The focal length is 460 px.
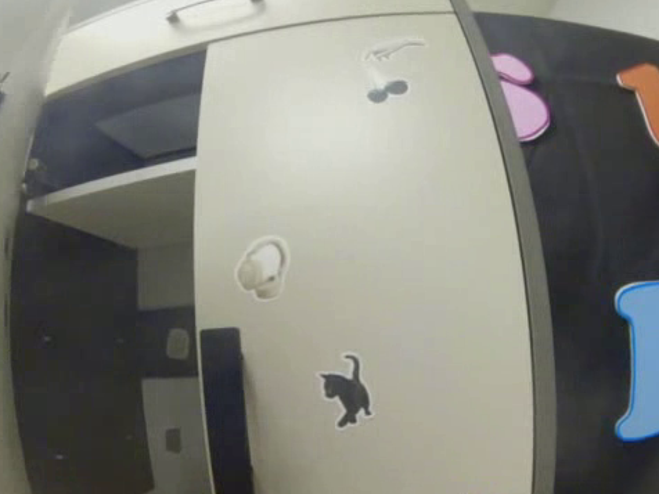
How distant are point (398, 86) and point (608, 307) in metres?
0.54

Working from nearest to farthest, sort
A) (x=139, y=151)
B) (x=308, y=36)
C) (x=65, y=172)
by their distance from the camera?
(x=308, y=36), (x=65, y=172), (x=139, y=151)

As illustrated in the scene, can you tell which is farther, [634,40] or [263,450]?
[634,40]

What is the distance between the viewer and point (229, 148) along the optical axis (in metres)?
0.37

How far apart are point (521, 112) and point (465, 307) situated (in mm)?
569

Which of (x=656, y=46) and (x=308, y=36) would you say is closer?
(x=308, y=36)

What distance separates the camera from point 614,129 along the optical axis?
2.202 ft

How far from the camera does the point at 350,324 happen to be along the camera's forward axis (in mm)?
308

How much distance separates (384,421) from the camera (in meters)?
0.28

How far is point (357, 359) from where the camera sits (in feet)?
0.98

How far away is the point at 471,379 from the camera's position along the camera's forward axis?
0.932 feet

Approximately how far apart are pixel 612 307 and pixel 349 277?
552 mm

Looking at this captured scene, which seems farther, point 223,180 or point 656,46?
point 656,46

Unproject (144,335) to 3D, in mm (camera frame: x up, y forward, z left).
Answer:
(-153, 663, 302)

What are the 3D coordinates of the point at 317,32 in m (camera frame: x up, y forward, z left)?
(0.249, 0.403, 0.013)

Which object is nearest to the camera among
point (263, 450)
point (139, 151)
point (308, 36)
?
point (263, 450)

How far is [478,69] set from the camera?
365 mm

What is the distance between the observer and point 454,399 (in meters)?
0.28

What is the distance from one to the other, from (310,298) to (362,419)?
0.11 meters

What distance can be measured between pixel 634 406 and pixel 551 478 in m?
0.51

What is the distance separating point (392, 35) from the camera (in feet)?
1.27

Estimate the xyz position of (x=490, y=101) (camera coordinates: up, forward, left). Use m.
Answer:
(0.149, 0.353, -0.137)

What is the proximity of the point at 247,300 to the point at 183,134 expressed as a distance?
1.417 feet
